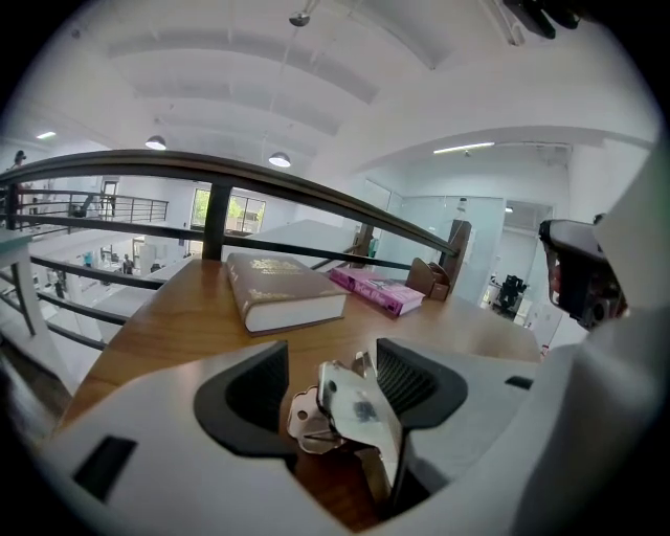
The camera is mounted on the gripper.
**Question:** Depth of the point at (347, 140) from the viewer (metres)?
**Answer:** Approximately 3.01 metres

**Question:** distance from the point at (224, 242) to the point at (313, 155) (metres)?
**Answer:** Approximately 5.54 metres

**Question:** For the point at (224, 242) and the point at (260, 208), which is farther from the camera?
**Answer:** The point at (260, 208)

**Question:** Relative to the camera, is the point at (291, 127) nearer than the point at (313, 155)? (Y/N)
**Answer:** Y

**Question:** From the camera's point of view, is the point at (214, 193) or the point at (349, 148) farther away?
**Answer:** The point at (349, 148)

